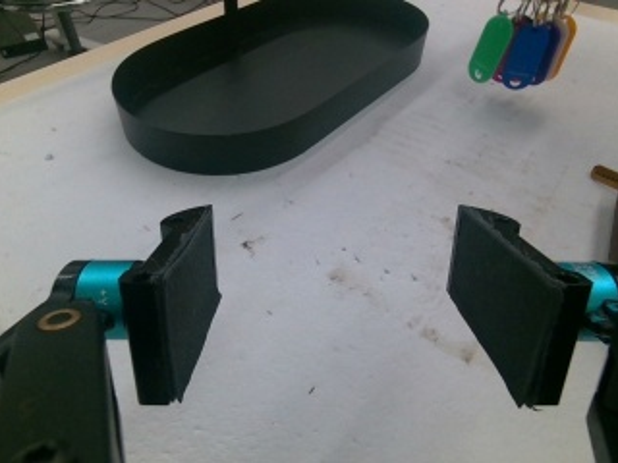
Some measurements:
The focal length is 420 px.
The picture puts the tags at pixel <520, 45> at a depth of 29.2 cm.
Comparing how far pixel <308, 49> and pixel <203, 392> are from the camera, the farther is pixel <308, 49>.
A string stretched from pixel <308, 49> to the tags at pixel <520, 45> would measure 17.9 cm.
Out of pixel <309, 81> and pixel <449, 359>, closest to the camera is pixel <449, 359>.
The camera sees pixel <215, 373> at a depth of 17.3 cm.
